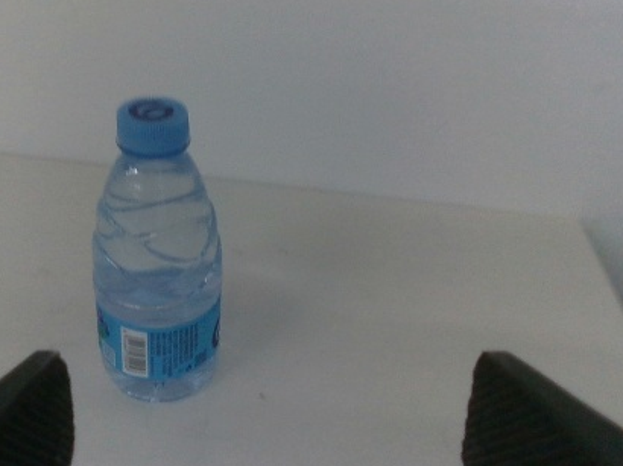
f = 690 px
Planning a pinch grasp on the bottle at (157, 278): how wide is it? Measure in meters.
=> ~0.06 meters
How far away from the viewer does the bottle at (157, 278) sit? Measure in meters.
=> ~0.32 meters
